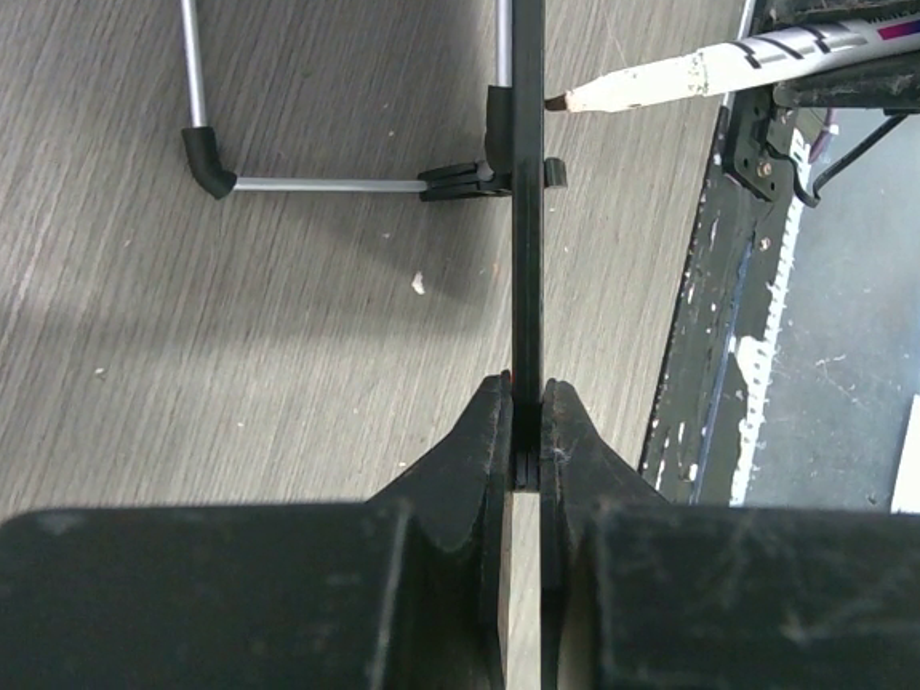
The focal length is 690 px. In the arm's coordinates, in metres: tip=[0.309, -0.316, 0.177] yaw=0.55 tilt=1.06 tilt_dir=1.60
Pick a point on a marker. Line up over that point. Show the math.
Marker: pixel (776, 56)
Spot straight below the gripper: (257, 352)
Gap right in the picture ≈ 0.032 m
Gap up in the picture ≈ 0.069 m
Picture right, in the arm's axes = (cos(yaw), sin(yaw)) = (cos(0.55), sin(0.55)) = (0.853, 0.523)
Picture up, in the arm's axes = (-sin(yaw), cos(yaw)) = (-0.523, 0.853)
Move = gap right × picture right + gap up × picture up = 0.032 × (0.853, 0.523) + 0.069 × (-0.523, 0.853) = (-0.009, 0.076) m
Target = tip + move = (0.309, -0.316) + (-0.009, 0.076) = (0.300, -0.240) m
Distance to move = √((-0.009)² + 0.076²) = 0.077 m
Already lined up (within 0.02 m)? 0.077 ≥ 0.02, so no
